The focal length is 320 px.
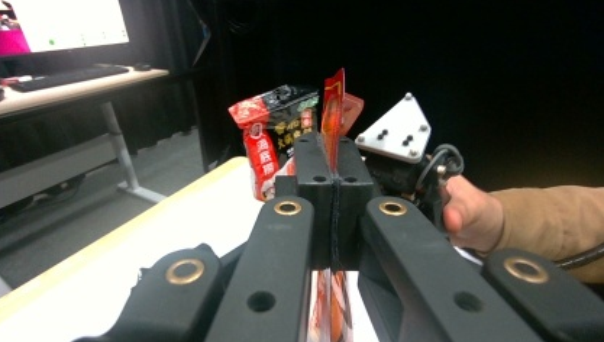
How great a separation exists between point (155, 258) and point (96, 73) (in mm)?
1313

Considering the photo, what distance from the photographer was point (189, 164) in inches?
88.24

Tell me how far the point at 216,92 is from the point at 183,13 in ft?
4.157

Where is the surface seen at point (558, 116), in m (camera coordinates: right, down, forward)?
(0.545, -0.115, 0.663)

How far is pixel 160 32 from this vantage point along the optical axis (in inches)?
89.03

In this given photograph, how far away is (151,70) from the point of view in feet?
4.939

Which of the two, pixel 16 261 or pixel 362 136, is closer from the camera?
pixel 362 136

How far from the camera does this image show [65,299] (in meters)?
0.414

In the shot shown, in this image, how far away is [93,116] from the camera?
203.4cm

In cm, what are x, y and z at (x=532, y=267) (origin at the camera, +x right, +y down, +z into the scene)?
(4.2, 1.8, 5.7)

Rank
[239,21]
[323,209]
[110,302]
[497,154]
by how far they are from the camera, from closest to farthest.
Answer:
[323,209] < [110,302] < [497,154] < [239,21]

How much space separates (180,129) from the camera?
2.690 m

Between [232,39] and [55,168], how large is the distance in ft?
3.645

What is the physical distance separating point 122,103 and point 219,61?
121.8 cm

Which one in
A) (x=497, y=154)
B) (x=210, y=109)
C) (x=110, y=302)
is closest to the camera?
(x=110, y=302)

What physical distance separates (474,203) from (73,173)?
1939mm

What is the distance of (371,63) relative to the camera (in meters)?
0.868

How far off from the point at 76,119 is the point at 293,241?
237.7cm

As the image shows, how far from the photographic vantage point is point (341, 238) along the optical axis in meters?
0.090

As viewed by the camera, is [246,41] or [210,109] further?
[210,109]

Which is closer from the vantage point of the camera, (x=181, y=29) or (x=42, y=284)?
(x=42, y=284)

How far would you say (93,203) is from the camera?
1.846m

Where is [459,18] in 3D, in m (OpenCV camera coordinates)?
(0.355, -0.343, 0.702)
